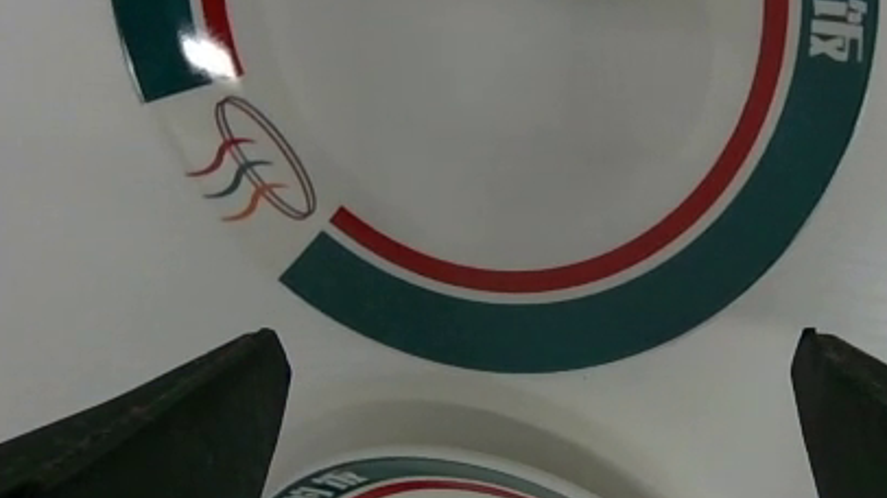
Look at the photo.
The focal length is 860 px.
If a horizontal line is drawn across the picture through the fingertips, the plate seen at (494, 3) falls above it.
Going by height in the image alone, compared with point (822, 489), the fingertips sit higher.
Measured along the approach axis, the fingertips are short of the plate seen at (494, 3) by 10.8 cm.
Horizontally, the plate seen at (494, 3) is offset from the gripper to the left.
